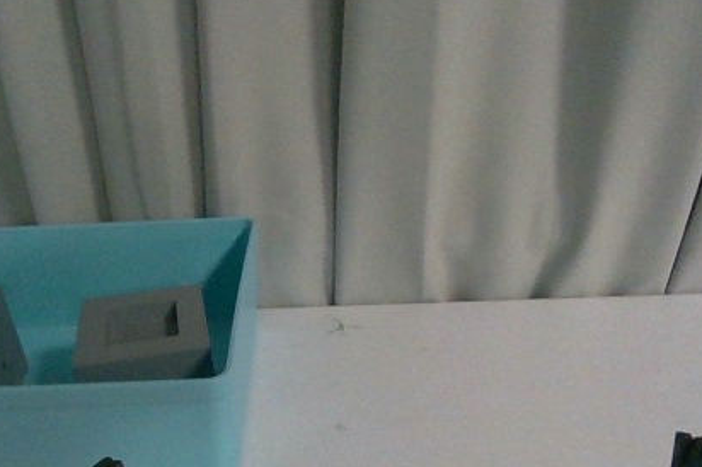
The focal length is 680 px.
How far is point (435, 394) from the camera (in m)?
0.540
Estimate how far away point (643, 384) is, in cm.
54.5
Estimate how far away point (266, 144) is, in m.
0.562
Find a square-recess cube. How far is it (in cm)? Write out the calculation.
Location: (143, 336)
Edges: (78, 339), (207, 330)
Span in pixels = sqrt((207 - 78)**2 + (339 - 330)**2) = 129 px
Real span ~ 8.7 cm
Distance from the camera = focal length * real span / span in pixels = 680 * 8.7 / 129 = 45.9 cm
